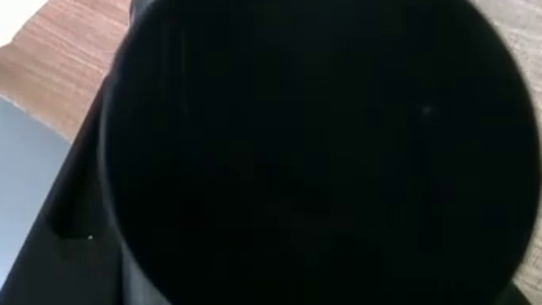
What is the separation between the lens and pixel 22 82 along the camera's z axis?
36.2 centimetres

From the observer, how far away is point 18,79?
0.362 m

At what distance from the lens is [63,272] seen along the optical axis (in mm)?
74

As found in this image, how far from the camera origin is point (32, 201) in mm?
1214
